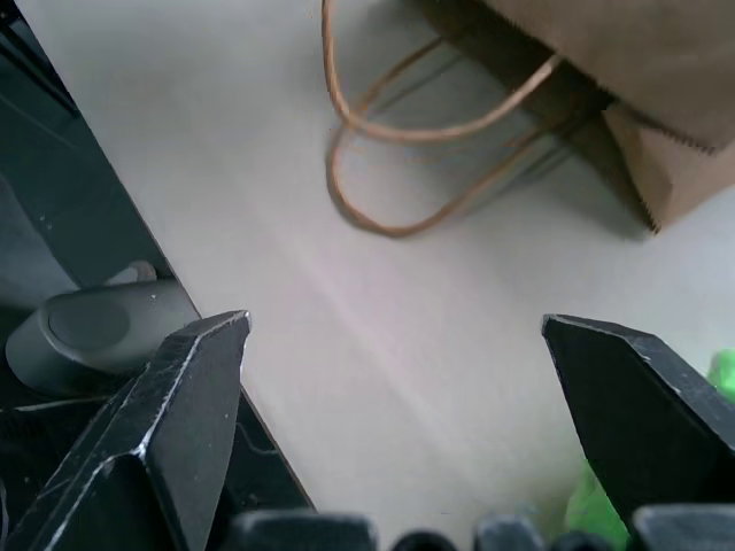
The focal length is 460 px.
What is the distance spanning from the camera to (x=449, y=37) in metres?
0.235

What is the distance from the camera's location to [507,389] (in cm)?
16.3

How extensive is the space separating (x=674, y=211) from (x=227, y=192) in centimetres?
19.4

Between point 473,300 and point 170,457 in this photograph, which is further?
point 473,300

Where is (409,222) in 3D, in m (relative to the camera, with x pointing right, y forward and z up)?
(0.021, 0.198, 0.023)

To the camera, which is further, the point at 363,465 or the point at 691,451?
the point at 363,465

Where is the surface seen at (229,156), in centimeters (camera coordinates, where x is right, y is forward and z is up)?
(-6.7, 22.8, 6.0)

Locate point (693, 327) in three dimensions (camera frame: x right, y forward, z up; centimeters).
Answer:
(12.1, 16.3, -1.9)

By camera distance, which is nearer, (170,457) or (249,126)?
(170,457)

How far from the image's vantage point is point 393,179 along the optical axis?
0.207 meters

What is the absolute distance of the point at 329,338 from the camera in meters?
0.183

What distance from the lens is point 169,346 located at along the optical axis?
0.245ft

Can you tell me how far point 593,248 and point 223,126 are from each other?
187 millimetres

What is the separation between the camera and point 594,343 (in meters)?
0.084

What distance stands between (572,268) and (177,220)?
0.179 metres

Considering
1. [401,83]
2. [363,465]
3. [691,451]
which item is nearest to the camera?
[691,451]

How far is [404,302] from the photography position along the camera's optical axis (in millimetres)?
184

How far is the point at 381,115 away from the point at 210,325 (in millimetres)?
166

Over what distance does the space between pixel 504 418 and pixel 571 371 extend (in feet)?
0.242

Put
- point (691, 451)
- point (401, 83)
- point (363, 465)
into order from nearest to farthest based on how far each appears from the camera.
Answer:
1. point (691, 451)
2. point (363, 465)
3. point (401, 83)

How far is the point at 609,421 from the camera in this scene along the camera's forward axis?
7.8cm

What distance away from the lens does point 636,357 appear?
2.85 inches

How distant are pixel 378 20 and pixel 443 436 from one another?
0.217 metres
